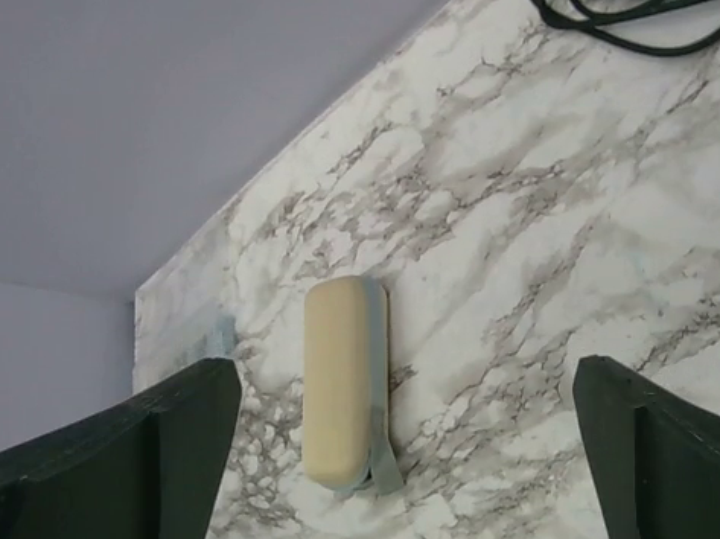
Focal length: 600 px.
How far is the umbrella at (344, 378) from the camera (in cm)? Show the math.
True size ≈ 17.7 cm
Edge pixels: (337, 280), (354, 491)
Apparent size = sqrt((354 - 337)^2 + (491 - 280)^2) = 212 px
Distance from the camera = focal length * true size / apparent size = 600 * 17.7 / 212 = 50.1 cm
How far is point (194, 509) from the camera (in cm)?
12.0
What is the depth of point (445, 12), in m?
0.58
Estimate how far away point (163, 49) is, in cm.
57.9
